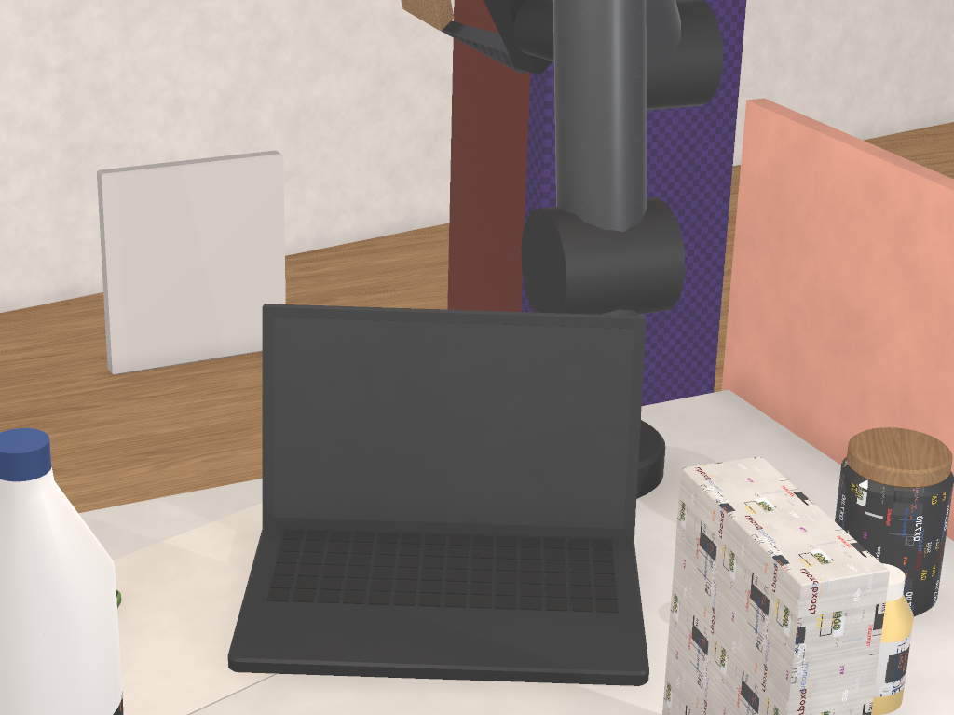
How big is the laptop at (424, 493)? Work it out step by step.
Real span ~ 30.0 cm
Edges: (262, 488), (635, 500)
Span in pixels = sqrt((635 - 262)**2 + (500 - 488)**2) = 373 px
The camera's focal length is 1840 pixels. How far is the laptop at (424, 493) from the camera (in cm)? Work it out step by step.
Distance from the camera = focal length * real span / span in pixels = 1840 * 30.0 / 373 = 148.0 cm
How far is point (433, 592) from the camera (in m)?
1.397
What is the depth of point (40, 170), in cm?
421.2
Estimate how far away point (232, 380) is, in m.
3.954
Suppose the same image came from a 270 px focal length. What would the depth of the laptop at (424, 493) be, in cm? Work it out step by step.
Distance from the camera = focal length * real span / span in pixels = 270 * 30.0 / 373 = 21.7 cm
